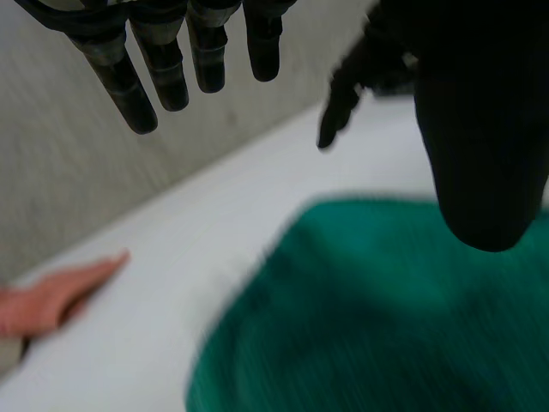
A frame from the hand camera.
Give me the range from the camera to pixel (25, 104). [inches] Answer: 22.5 inches, roughly.
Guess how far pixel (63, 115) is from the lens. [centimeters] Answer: 60.1 centimeters from the camera.
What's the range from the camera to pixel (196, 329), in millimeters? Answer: It's roughly 277 millimeters from the lens.
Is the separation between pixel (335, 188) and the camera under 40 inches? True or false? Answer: true
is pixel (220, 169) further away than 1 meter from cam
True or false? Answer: false
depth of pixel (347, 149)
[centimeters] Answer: 48.3 centimeters.
